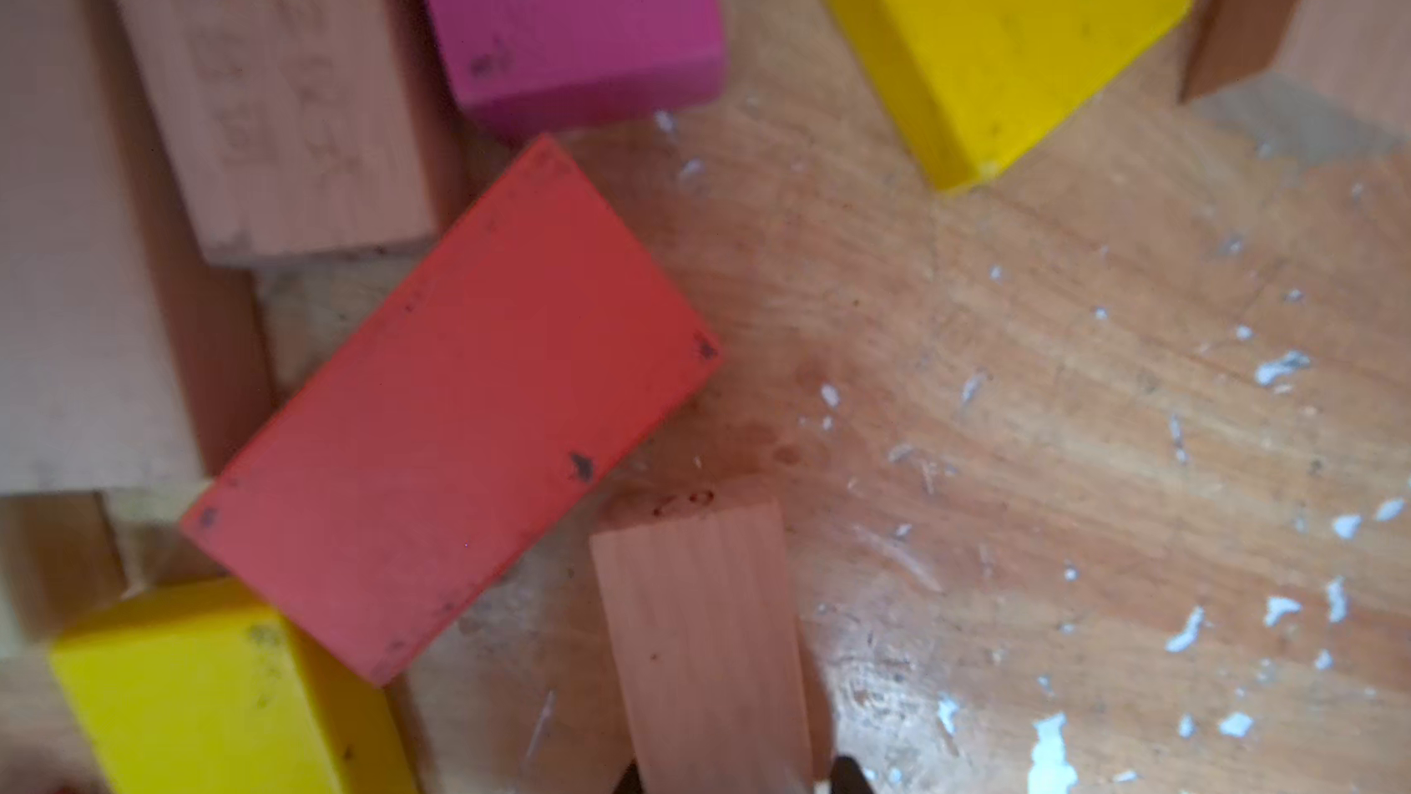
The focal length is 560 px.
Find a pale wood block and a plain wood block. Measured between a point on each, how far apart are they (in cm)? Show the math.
Pale wood block: at (294, 78), depth ≈ 5.6 cm
Plain wood block: at (690, 554), depth ≈ 7.3 cm
Offset across the image ≈ 6.1 cm
Depth offset = 7.3 - 5.6 = 1.7 cm
Straight-line distance = √(offset across the image² + depth offset²) = √(6.1² + 1.7²) = 6.3 cm
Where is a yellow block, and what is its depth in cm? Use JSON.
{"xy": [244, 739], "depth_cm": 7.4}
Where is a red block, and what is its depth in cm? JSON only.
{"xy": [539, 346], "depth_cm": 6.4}
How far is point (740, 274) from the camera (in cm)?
7.8
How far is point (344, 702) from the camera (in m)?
0.079
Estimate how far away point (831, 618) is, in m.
0.092
